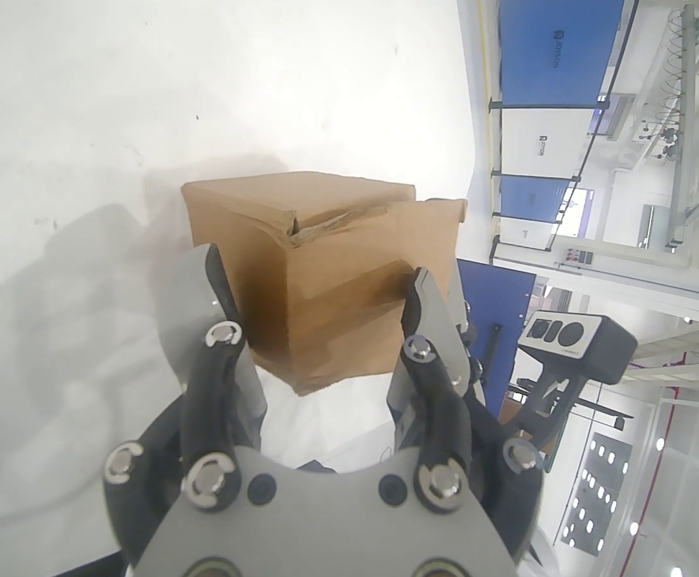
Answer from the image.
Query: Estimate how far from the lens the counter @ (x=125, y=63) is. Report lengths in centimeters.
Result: 10.5 centimeters
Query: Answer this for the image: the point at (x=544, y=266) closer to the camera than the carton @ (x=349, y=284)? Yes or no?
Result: no
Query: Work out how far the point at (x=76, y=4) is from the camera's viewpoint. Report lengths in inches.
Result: 3.4 inches
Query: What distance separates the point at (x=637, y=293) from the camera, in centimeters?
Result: 471.8 centimeters
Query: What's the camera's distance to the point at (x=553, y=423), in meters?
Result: 0.205 meters
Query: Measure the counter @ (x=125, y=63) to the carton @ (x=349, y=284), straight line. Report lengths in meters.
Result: 0.121 meters
